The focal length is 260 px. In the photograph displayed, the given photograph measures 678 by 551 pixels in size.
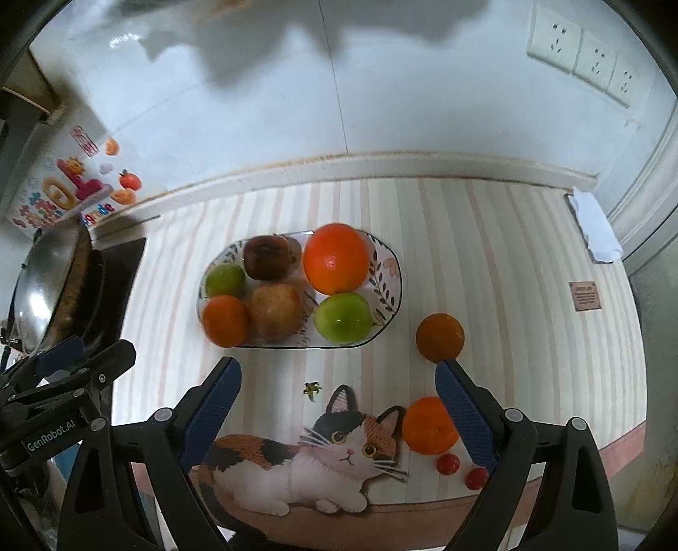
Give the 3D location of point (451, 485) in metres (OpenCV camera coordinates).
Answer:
(0.132, 0.228, 0.218)

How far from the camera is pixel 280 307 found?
10.80 inches

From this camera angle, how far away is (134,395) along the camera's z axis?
0.315m

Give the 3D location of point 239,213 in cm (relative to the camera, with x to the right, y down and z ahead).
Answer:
(-17.0, -13.1, 42.3)

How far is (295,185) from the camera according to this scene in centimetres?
42.8

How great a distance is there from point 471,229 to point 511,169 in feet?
0.536

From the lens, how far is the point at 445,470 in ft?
0.709

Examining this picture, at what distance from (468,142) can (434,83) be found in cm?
12.2

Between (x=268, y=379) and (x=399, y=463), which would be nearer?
(x=399, y=463)

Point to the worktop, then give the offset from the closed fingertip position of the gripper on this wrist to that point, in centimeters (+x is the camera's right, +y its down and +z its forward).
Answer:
(487,237), offset (22.1, -11.1, 20.7)

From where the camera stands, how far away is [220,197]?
1.463 feet

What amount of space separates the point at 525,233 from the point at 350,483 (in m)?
0.429

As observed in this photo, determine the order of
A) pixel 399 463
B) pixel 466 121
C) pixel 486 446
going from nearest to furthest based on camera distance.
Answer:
pixel 486 446 < pixel 399 463 < pixel 466 121

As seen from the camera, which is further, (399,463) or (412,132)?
(412,132)

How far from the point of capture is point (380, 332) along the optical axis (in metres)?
0.281

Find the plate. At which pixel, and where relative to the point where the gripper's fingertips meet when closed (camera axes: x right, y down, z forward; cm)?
(387,271), offset (6.1, -5.6, 18.7)

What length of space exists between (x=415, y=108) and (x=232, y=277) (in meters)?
0.340

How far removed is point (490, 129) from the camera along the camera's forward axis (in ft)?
0.980

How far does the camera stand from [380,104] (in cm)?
29.2
